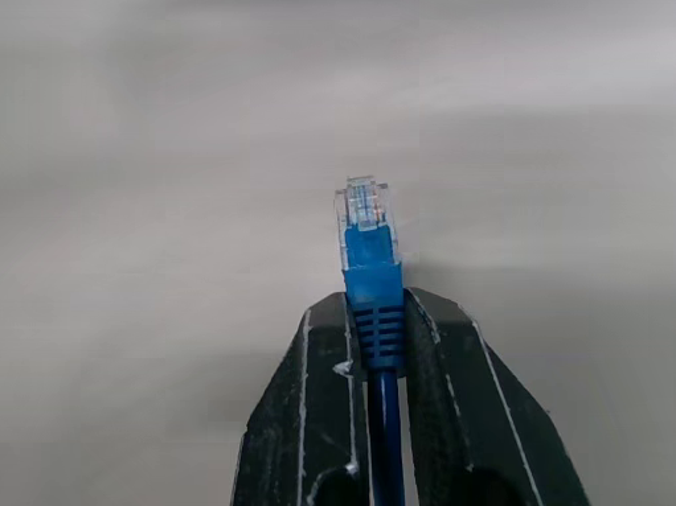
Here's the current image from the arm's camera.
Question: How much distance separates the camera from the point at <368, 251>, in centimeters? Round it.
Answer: Looks like 9 centimeters.

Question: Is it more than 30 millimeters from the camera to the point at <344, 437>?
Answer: Yes.

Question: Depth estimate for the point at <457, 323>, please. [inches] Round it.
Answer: Roughly 3 inches.

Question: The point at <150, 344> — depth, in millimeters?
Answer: Around 112 millimeters.

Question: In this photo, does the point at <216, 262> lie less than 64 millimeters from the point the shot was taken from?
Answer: No.

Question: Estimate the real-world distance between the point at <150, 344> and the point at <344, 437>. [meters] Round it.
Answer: 0.07 meters

